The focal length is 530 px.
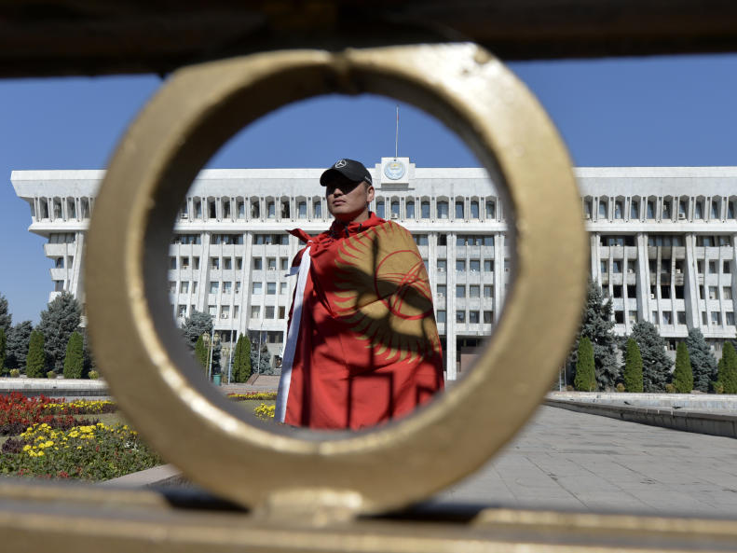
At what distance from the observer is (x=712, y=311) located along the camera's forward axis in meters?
41.9

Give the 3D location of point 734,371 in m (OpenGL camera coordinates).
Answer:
(24.19, -6.28, -34.21)

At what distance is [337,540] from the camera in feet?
1.30

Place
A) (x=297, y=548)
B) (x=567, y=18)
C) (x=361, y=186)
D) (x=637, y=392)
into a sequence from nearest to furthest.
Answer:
(x=297, y=548) → (x=567, y=18) → (x=361, y=186) → (x=637, y=392)

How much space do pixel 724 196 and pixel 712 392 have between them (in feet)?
54.9

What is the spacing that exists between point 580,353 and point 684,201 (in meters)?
19.0

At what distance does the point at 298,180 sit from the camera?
149 ft

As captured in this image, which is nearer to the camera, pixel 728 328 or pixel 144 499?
pixel 144 499

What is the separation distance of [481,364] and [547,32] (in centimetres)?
34

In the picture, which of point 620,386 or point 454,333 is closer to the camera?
point 620,386

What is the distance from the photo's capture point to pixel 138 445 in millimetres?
6116

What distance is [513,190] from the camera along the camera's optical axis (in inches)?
18.0

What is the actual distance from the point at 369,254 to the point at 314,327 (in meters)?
0.36

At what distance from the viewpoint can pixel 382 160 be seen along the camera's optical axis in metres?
44.5

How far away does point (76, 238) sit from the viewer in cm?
4856

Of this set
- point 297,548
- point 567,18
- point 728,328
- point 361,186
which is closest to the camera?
point 297,548

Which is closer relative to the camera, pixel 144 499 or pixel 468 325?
pixel 144 499

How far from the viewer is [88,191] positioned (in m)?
47.1

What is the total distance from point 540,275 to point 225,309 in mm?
48670

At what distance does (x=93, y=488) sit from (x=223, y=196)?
48.0 metres

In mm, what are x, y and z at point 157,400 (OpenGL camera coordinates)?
(-187, -111, -487)

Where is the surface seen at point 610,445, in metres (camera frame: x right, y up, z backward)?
(3.54, -2.47, -7.66)

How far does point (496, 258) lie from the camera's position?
146 ft
